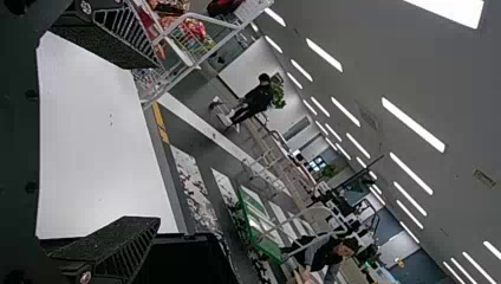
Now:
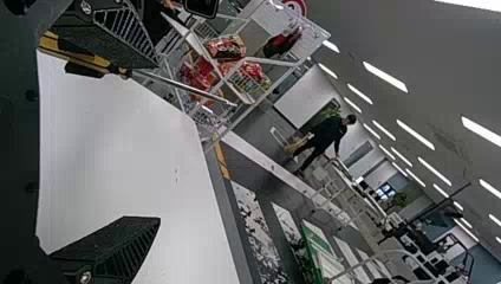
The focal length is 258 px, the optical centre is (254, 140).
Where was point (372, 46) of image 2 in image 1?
[316, 24]
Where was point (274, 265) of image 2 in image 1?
[211, 224]
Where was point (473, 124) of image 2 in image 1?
[389, 104]
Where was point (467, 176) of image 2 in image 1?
[381, 150]
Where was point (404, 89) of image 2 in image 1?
[340, 68]
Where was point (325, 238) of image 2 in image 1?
[260, 202]
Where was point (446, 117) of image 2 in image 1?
[370, 97]
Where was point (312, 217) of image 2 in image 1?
[250, 183]
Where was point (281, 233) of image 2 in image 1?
[220, 196]
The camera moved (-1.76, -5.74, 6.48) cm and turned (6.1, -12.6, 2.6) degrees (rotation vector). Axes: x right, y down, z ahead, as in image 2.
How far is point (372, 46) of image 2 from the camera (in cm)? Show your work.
Match in image 1: (316, 24)
Lens distortion: small
Without the rotation = (316, 24) rotated by (-6.1, 12.6, -2.6) degrees = (371, 44)
Parallax in y = 44 - 46 = -2 px, too small to triangulate
Depth by eye ≈ 468.1 cm
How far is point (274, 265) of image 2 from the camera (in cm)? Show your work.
Match in image 1: (211, 224)
Lens distortion: small
Without the rotation = (211, 224) rotated by (-6.1, 12.6, -2.6) degrees = (272, 255)
Parallax in y = 255 - 265 = -10 px
Pixels from centre = 255 - 140 = 115 px
Depth = (focal length · move down - pixels from centre · move ahead) / parallax = (258 · (-5.74) - 115 · 6.48) / (-10) = (-1480.92 - 745.2) / (-10) = -2226.12 / (-10) = 222.6 cm
